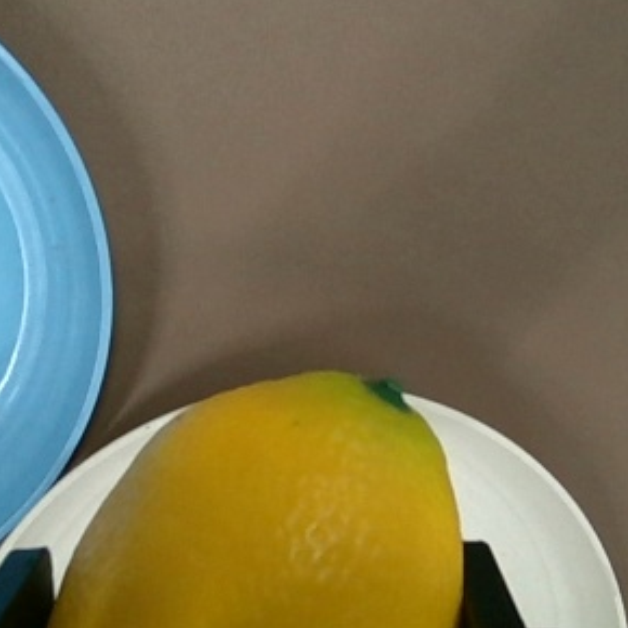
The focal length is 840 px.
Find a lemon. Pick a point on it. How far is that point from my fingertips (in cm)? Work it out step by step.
Where the fingertips would meet: pixel (249, 572), depth ≈ 16.4 cm
Lemon: pixel (252, 626), depth ≈ 11.2 cm
Ahead = object depth − fingertip depth = 11.2 − 16.4 = -5.2 cm
Right of the fingertips ≈ 0.4 cm
Down from the fingertips ≈ -1.1 cm
Total distance = √(ahead² + right² + down²) = √((-5.2)² + 0.4² + (-1.1)²) = 5.3 cm
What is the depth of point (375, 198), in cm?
27.7
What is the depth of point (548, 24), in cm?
27.5
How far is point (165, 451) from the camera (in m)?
0.13
